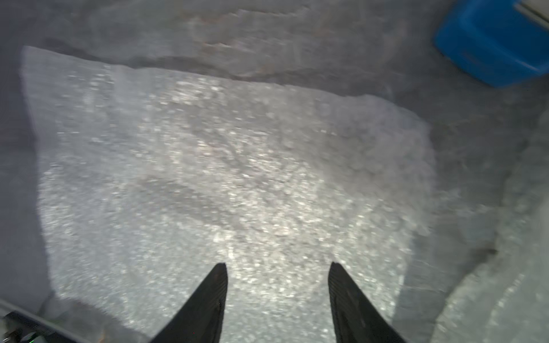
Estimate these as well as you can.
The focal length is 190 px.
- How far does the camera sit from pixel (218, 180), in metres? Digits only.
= 0.183
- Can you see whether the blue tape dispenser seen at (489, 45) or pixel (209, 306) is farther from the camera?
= blue tape dispenser seen at (489, 45)
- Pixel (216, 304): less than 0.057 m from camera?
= no
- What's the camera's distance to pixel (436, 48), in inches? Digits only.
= 4.8
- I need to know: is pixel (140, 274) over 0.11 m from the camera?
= yes
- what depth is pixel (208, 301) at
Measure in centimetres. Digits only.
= 7.2
